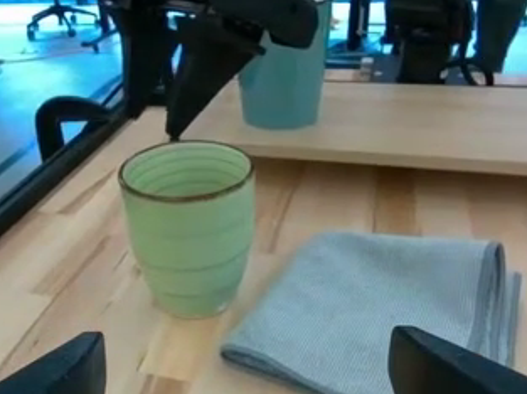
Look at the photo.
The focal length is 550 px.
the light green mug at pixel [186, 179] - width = 3.2 in
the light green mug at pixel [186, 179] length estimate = 4.8 in
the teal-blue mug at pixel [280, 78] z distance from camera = 20.0 in
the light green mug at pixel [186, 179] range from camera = 15.2 in
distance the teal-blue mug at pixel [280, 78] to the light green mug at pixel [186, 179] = 7.3 in
